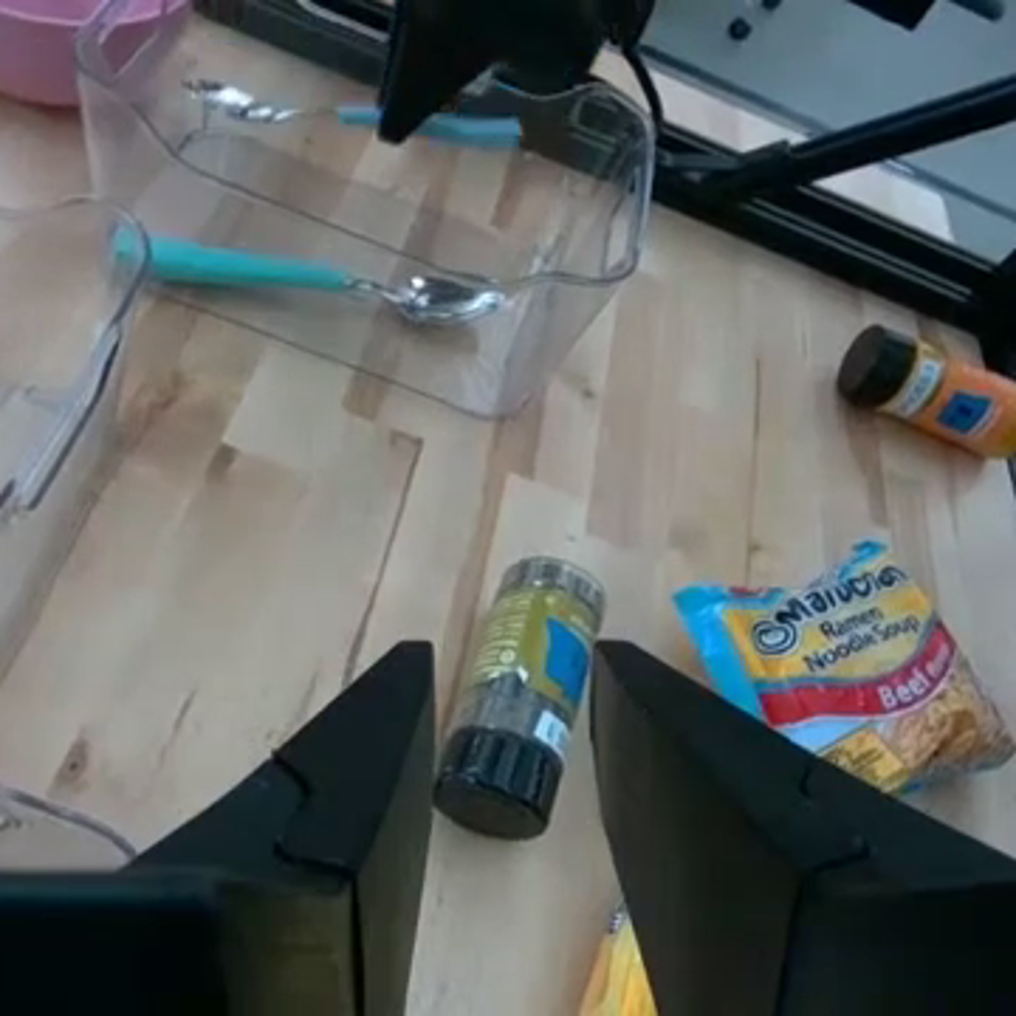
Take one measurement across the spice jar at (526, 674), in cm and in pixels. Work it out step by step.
Actual size ≈ 10.9 cm
Edge pixels: (481, 831), (559, 560)
Apparent size = sqrt((559 - 481)^2 + (831 - 560)^2) = 282 px
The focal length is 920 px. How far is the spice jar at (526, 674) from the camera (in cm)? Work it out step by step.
Depth = focal length * actual size / apparent size = 920 * 10.9 / 282 = 35.6 cm
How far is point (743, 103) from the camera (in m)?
2.651
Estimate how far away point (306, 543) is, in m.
0.392
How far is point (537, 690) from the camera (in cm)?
33.4
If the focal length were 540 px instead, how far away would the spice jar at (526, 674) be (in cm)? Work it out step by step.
Depth = focal length * actual size / apparent size = 540 * 10.9 / 282 = 20.9 cm
